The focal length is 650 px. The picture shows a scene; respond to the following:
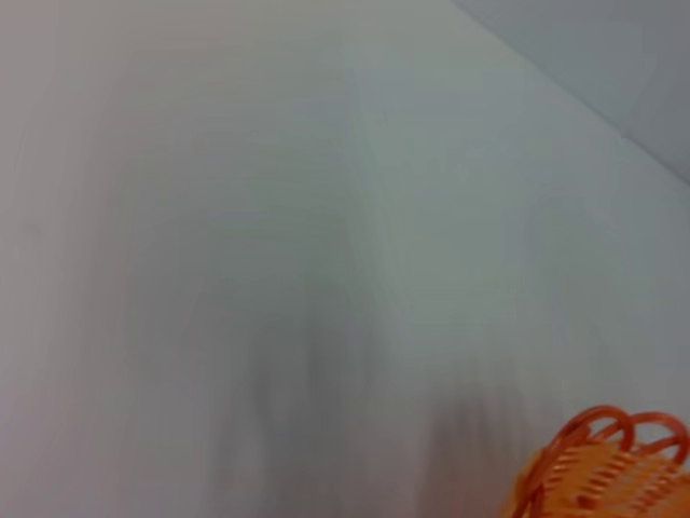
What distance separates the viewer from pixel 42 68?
18.1 centimetres

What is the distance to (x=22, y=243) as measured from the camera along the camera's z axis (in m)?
0.158

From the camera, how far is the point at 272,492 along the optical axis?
6.99 inches

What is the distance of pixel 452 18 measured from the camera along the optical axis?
1.249ft

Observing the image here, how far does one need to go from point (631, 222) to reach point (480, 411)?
0.262 m

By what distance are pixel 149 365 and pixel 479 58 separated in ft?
0.963

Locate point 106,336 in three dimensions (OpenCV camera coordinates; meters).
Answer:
(-0.057, 0.018, 0.163)

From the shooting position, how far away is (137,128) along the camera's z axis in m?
0.195

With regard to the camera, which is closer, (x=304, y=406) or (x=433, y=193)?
(x=304, y=406)

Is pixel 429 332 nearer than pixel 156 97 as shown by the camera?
No

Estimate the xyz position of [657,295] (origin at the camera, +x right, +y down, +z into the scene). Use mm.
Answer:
(210, 22, 436)

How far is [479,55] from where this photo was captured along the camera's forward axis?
38.9cm

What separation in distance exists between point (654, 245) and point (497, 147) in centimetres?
18.7

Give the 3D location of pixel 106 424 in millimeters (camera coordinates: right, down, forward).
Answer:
(-54, 38, 155)

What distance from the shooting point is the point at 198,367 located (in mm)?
177

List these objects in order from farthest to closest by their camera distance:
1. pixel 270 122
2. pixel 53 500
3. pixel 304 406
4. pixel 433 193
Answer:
1. pixel 433 193
2. pixel 270 122
3. pixel 304 406
4. pixel 53 500

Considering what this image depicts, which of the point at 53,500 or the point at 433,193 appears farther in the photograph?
the point at 433,193

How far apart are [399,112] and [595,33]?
8.18 inches

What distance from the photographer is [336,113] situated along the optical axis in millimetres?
267

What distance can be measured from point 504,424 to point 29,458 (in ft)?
0.590

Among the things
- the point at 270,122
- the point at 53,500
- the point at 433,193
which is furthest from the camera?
the point at 433,193

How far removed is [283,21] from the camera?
0.873 ft

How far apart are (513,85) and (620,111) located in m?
0.148
